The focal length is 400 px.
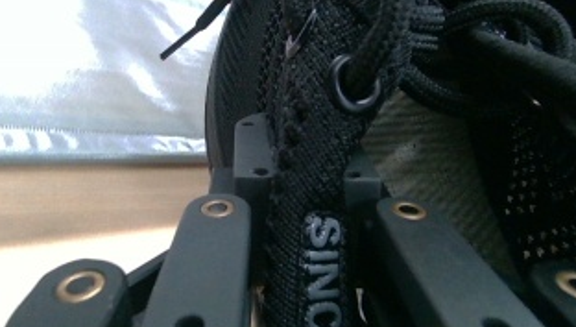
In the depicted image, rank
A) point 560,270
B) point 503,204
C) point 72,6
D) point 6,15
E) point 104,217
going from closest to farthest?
point 560,270 < point 503,204 < point 104,217 < point 6,15 < point 72,6

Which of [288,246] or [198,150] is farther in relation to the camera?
[198,150]

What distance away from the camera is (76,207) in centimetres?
24.0

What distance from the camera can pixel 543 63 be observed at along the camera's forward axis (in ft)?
0.29

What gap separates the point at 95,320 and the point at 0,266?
18.9cm

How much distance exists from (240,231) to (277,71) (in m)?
0.06

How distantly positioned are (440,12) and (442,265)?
0.06m

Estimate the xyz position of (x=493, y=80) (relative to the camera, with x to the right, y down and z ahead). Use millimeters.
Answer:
(51, -21, 101)

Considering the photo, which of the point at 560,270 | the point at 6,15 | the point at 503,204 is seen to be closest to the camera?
the point at 560,270

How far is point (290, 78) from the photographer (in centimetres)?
8.7

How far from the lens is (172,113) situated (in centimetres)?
34.4

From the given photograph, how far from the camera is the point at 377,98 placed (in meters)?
0.08

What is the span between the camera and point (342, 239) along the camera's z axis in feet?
0.26

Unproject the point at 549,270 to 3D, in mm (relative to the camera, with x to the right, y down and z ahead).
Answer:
(42, 17, 68)

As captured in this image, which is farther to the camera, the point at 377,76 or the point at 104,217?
the point at 104,217

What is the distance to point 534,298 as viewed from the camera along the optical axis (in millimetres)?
64

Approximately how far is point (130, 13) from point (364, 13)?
38.9 centimetres

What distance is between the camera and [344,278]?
79mm

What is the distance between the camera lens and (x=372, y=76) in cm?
8.0

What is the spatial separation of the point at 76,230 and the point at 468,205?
0.21 m

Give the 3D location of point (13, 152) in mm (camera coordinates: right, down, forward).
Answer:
(-169, -7, 236)

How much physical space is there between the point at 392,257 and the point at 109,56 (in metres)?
0.34
